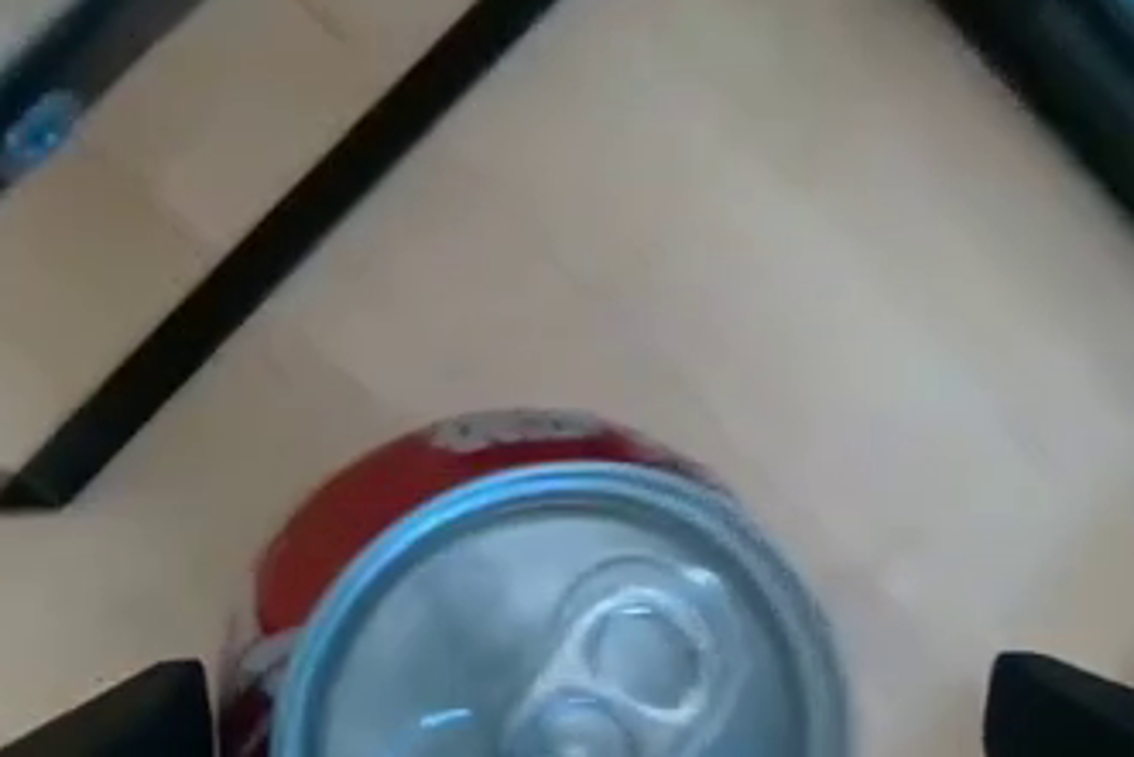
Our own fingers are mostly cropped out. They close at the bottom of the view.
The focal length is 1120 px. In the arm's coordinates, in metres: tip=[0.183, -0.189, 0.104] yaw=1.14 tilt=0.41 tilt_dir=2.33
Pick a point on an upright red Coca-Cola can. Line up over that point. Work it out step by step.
Upright red Coca-Cola can: pixel (543, 748)
Where the gripper would land: (589, 716)
Offset right in the picture: about -0.005 m
Offset up in the picture: about -0.003 m
Picture right, in the arm's axes = (cos(yaw), sin(yaw)) = (cos(1.14), sin(1.14)) = (0.418, 0.909)
Picture up, in the arm's axes = (-sin(yaw), cos(yaw)) = (-0.909, 0.418)
Move = offset right * picture right + offset up * picture up = -0.005 * (0.418, 0.909) + (-0.003) * (-0.909, 0.418) = (0.001, -0.006) m
Target = tip + move = (0.183, -0.189) + (0.001, -0.006) = (0.184, -0.195) m
Length of the move = sqrt(0.001^2 + (-0.006)^2) = 0.006 m
Lined up to begin with (within 0.02 m)? 0.006 < 0.02, so yes
